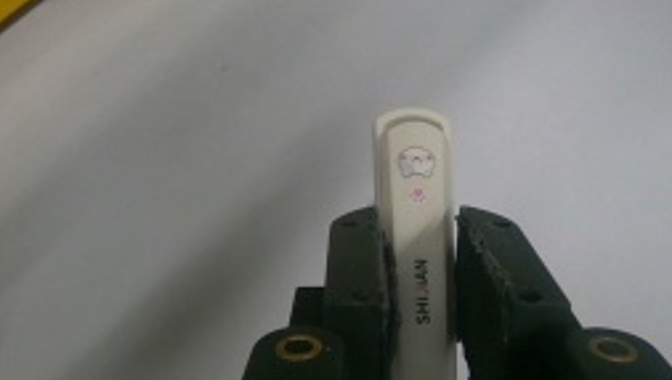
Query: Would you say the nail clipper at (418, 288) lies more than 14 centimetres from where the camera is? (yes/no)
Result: No.
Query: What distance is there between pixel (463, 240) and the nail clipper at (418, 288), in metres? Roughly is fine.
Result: Around 0.01 metres.
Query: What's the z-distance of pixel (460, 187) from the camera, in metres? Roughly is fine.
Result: Around 0.20 metres.
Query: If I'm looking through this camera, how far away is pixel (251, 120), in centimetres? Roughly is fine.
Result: Around 20 centimetres.
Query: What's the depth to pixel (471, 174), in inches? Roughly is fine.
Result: Around 8 inches.
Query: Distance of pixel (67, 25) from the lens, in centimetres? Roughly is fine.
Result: Around 21 centimetres.
